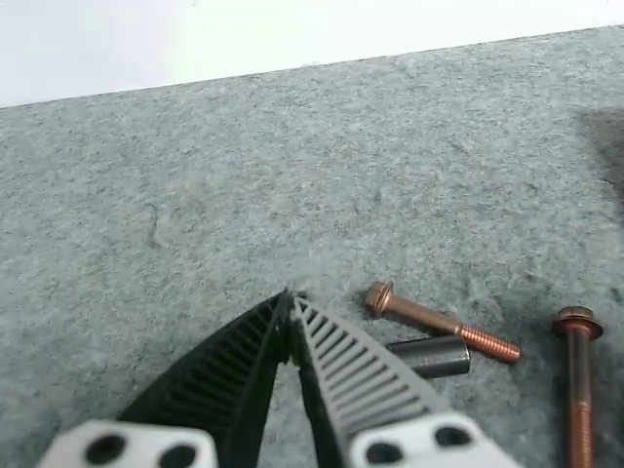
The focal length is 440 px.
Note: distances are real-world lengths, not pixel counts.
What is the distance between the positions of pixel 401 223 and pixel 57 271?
8.29 inches

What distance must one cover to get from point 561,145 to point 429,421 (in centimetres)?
29.0

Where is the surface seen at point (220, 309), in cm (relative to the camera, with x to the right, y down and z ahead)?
(-4.9, 4.0, 23.6)

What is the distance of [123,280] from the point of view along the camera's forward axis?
257 mm

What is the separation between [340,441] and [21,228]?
0.303 metres

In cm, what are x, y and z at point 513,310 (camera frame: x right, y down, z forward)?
(10.0, 3.8, 21.9)

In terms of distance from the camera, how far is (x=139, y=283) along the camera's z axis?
0.832 feet

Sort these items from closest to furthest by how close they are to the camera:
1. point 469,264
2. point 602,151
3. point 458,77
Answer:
point 469,264, point 602,151, point 458,77

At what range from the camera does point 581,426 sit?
0.173m

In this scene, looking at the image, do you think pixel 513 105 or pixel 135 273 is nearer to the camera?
pixel 135 273

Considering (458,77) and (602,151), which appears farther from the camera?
(458,77)

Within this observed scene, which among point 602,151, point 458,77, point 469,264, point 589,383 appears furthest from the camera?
point 458,77

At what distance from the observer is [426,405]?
0.082 meters

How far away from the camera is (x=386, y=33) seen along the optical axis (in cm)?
41.2

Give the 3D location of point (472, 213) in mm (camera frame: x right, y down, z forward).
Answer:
(98, -13, 268)

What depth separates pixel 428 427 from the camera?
76mm

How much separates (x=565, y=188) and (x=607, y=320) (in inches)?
3.82

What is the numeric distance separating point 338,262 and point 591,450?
141 mm

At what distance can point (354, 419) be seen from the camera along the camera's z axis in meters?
0.080

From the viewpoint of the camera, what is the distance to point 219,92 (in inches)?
15.92

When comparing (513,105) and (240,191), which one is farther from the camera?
(513,105)

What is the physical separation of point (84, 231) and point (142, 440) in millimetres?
253

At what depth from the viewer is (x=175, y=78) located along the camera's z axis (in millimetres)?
420
